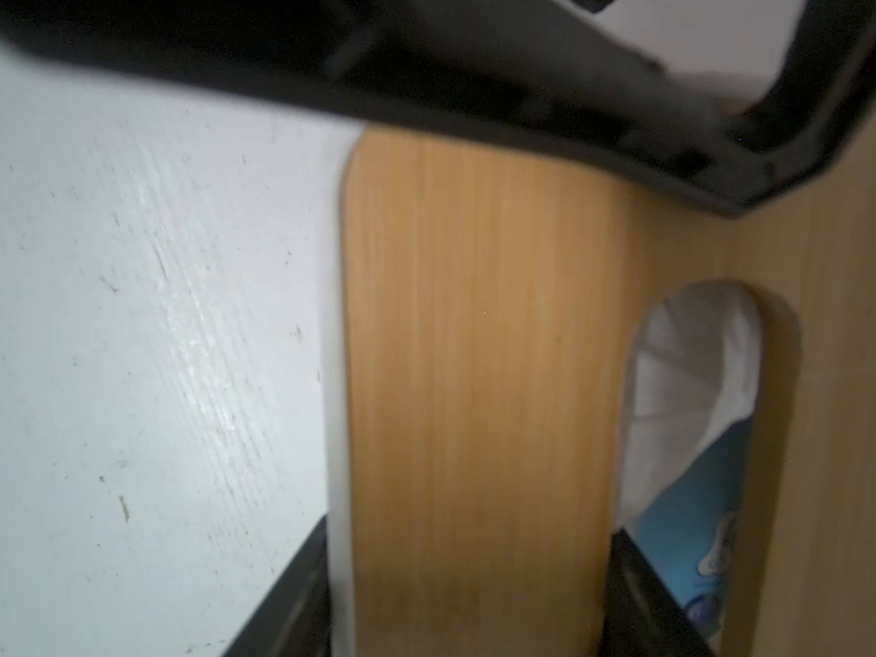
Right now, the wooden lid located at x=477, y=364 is 1.7 inches from the gripper tips.
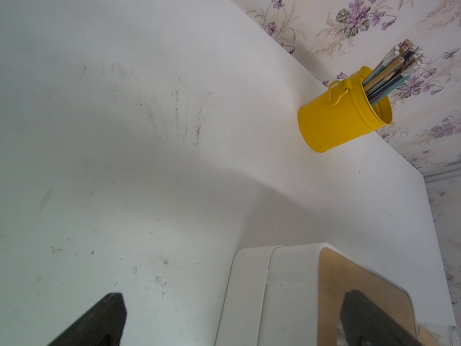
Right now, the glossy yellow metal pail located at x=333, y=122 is 13.2 inches from the gripper tips.
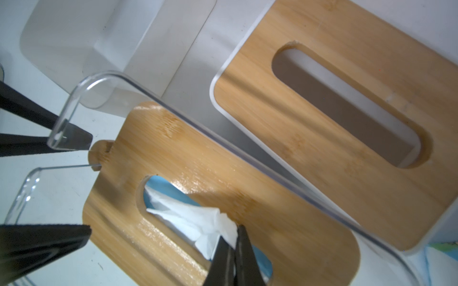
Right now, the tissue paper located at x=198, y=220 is 0.8 inches from the gripper tips.
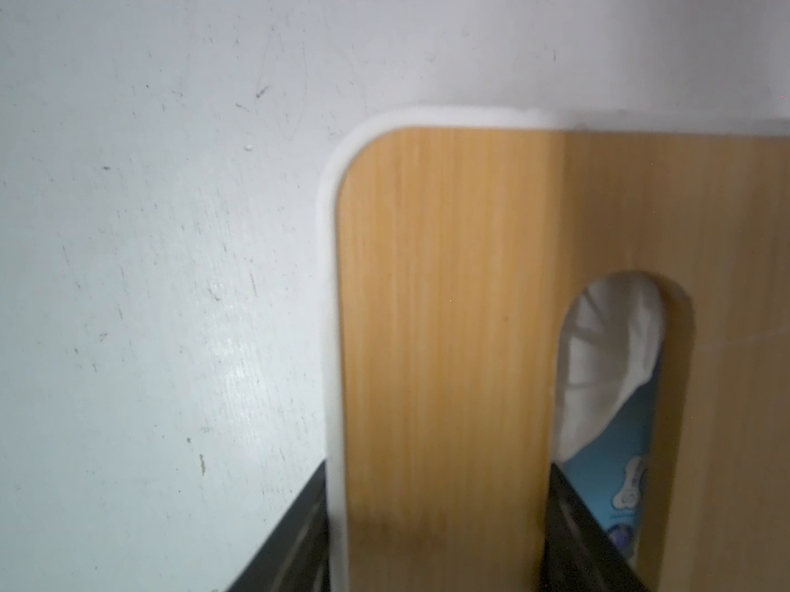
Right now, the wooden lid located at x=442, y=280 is 2.1 inches from the gripper tips.
